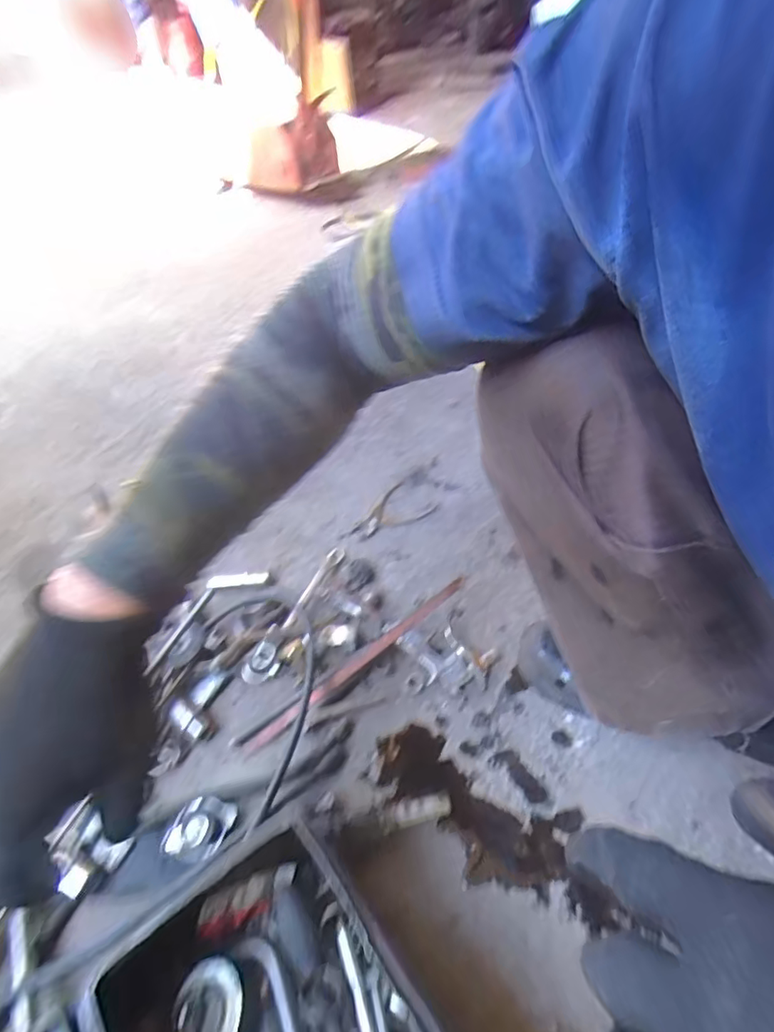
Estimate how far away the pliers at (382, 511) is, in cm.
77.1
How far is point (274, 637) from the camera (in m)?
0.640
